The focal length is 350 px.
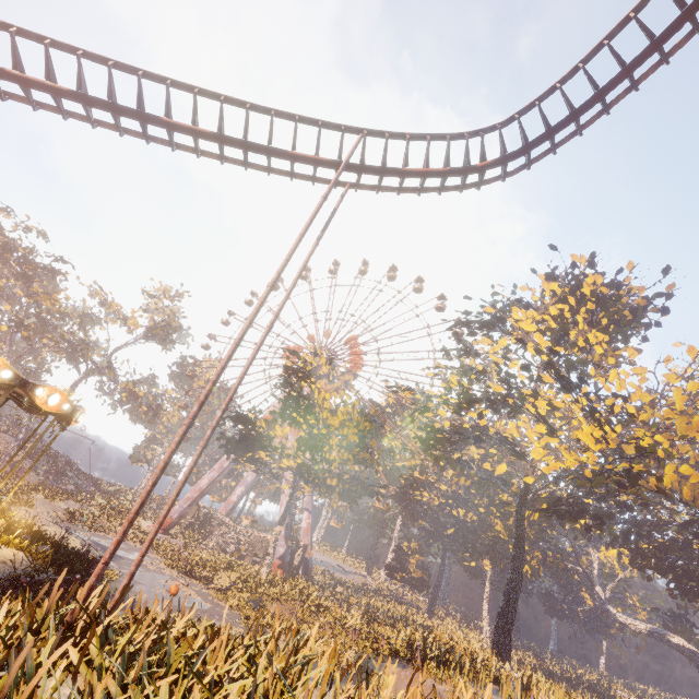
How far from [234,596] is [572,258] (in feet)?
109

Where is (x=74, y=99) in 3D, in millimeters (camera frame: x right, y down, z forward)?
(-9204, -8362, 11711)

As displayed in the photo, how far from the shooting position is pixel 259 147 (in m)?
13.0

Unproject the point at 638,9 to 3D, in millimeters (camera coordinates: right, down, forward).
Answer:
(9725, -11453, 11766)

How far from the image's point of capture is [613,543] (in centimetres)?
3641

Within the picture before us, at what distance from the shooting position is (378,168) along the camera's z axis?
13758 millimetres

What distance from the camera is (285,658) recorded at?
5.96 meters

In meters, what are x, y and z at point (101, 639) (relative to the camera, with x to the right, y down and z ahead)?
(-3.81, 4.45, 5.36)

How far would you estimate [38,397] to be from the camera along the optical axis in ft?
32.0

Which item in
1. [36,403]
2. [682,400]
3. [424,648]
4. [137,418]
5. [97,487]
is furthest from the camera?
[137,418]

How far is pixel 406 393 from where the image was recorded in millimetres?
28438

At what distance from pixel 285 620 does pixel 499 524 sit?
38068 mm

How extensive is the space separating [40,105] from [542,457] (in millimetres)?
31053

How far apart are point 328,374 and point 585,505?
85.2 ft

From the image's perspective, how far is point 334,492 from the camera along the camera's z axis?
2798 centimetres

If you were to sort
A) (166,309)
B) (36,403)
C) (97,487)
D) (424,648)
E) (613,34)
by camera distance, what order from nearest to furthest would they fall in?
(36,403) → (613,34) → (424,648) → (97,487) → (166,309)

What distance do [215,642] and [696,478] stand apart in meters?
25.5

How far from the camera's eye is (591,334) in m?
27.6

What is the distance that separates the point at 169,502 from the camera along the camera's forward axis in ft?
27.4

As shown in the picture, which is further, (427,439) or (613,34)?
(427,439)

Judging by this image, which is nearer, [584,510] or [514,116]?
[514,116]

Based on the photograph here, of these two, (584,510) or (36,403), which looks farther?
(584,510)

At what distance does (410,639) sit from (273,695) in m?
13.9
